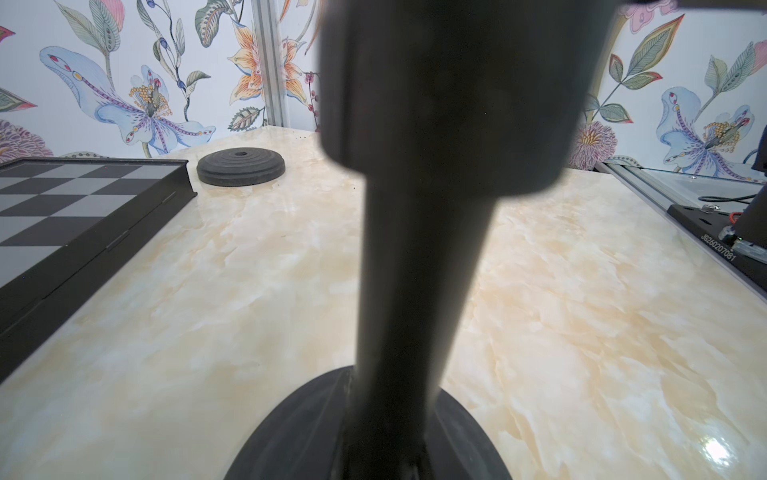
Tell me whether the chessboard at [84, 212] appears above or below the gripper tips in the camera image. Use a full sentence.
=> The chessboard at [84, 212] appears above the gripper tips in the camera image.
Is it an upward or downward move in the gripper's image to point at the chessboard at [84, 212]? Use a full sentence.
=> In image space, the end effector points at the chessboard after moving up.
